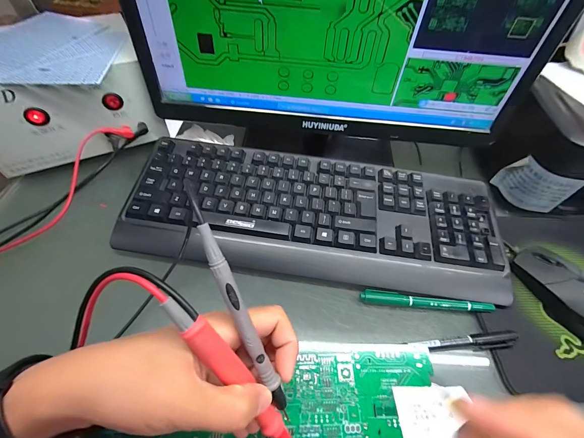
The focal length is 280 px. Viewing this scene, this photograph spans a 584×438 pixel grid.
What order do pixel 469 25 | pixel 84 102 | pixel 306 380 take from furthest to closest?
pixel 84 102 → pixel 469 25 → pixel 306 380

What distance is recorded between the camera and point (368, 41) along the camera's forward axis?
0.965 feet

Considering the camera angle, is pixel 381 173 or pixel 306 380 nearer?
pixel 306 380

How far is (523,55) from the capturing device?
292 mm

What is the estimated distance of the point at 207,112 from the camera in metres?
0.41

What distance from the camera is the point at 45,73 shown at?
0.996ft

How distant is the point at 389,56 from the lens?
0.995ft

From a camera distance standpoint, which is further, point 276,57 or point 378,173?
point 378,173

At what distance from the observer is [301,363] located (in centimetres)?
22.8

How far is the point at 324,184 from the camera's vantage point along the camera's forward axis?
13.67 inches

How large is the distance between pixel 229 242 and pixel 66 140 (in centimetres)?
26.7

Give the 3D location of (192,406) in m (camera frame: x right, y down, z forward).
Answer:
(-0.051, 0.097, 0.146)

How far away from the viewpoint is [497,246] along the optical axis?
1.042 feet

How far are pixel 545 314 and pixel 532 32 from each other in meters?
0.29

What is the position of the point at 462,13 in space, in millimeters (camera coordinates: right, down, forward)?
(163, -196, 270)

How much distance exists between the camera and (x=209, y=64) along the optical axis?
32.1 centimetres

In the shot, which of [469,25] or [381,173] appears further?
[381,173]

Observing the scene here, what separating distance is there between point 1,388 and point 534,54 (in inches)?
19.53

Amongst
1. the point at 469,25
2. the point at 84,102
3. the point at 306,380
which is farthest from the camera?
the point at 84,102

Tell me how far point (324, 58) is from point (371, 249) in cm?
21.5

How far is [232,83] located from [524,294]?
0.41 meters

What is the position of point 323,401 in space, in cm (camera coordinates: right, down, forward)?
(2.4, 13.8, 21.2)

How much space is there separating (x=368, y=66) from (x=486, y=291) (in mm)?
276
